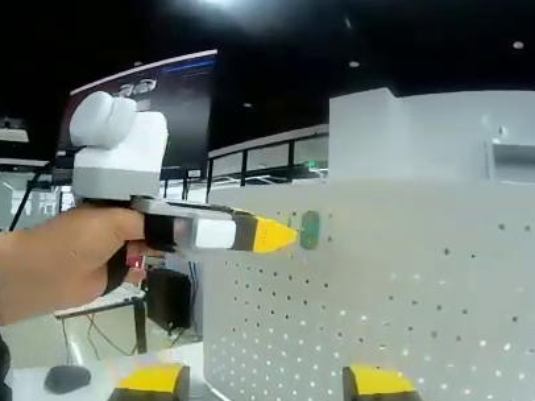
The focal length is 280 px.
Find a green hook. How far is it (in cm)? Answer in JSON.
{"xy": [310, 228], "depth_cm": 31.8}
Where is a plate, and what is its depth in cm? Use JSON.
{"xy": [482, 309], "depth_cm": 17.9}
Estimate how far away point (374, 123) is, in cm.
260.0
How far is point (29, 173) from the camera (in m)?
4.20
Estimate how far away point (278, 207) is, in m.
0.35
